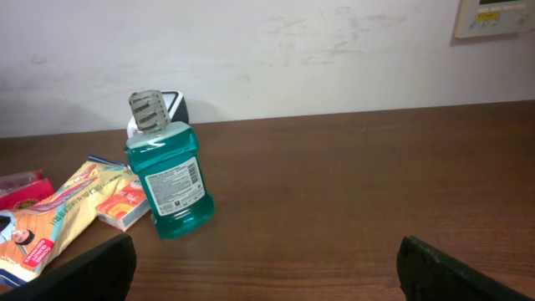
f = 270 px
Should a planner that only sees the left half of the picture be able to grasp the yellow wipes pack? Yes
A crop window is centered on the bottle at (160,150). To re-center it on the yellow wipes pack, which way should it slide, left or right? Left
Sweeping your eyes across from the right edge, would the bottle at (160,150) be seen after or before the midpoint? After
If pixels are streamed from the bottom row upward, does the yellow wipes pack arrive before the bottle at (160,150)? Yes
